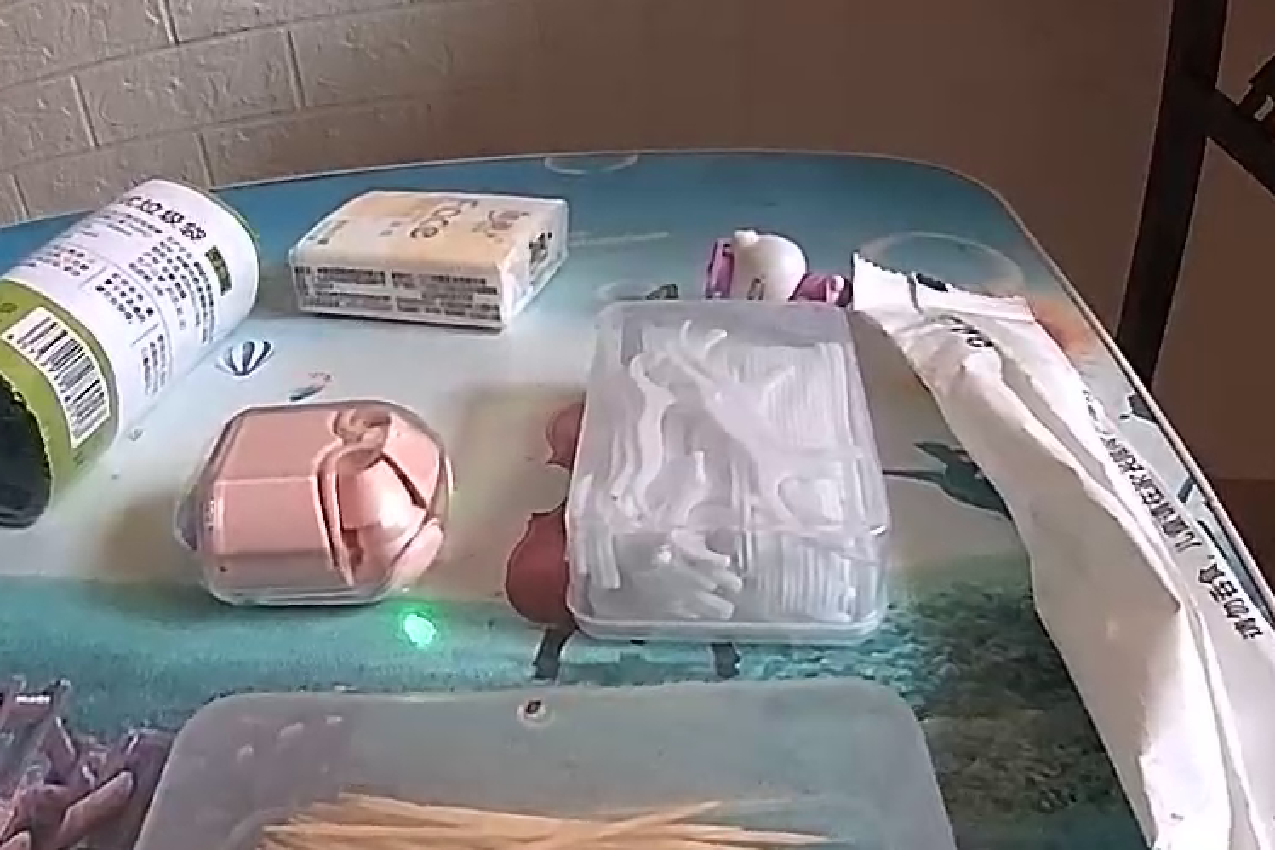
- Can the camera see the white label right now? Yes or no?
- yes
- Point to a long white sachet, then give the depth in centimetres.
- (1127, 571), 14 cm
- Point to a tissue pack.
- (431, 258)
